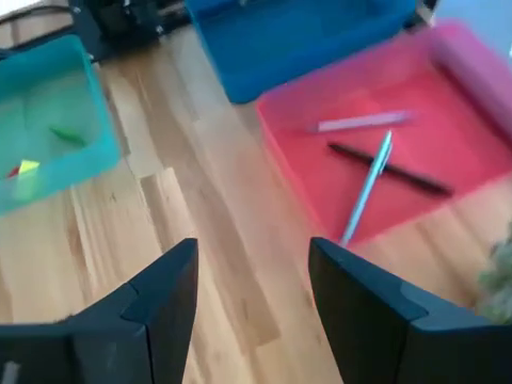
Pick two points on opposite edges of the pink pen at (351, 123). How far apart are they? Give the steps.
Physical span ~ 11.5 cm
Edges: (316, 128), (411, 115)
Span in pixels = sqrt((411 - 316)**2 + (128 - 115)**2) = 96 px
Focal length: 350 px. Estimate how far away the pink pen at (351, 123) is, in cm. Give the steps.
Distance = focal length * physical span / span in pixels = 350 * 11.5 / 96 = 41.9 cm
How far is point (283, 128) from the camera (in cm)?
43.6
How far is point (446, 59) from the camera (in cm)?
41.9
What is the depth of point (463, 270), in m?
0.348
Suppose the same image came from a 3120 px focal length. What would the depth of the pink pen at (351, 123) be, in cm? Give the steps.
Distance = focal length * physical span / span in pixels = 3120 * 11.5 / 96 = 373.8 cm
